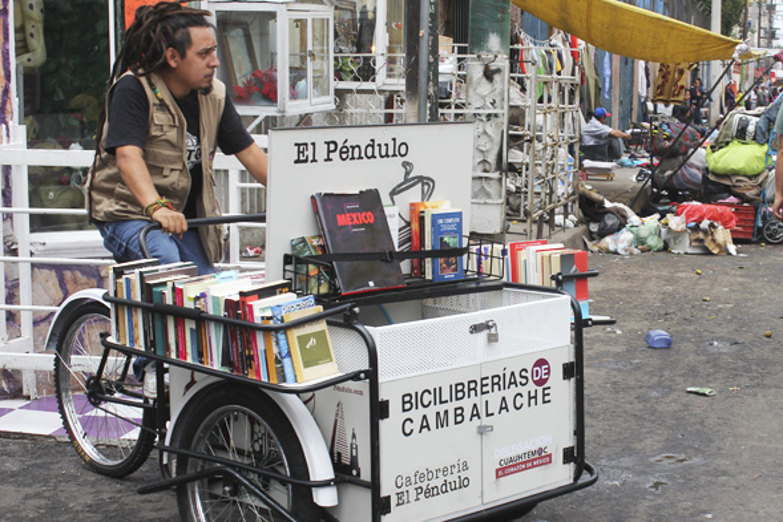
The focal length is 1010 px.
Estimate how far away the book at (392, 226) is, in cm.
381.8
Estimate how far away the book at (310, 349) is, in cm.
313.1
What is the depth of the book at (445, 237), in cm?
386.7
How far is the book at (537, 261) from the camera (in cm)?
402.3
